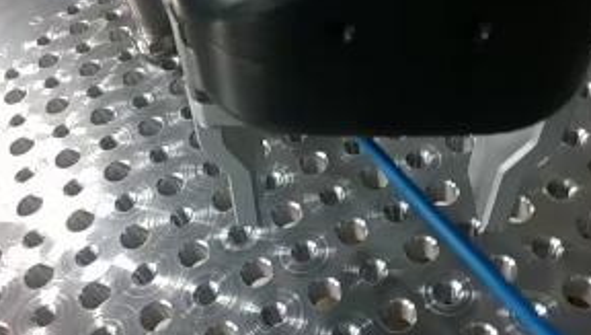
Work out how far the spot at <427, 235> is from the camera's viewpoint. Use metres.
It's 0.166 metres away.
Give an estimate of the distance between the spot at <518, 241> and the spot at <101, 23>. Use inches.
7.2 inches
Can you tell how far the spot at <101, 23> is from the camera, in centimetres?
Roughly 25.7 centimetres from the viewpoint.
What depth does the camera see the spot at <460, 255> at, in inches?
The spot at <460, 255> sits about 6.3 inches away.
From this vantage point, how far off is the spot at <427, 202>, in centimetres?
Maybe 16.6 centimetres.
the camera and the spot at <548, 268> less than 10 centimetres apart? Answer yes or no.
no
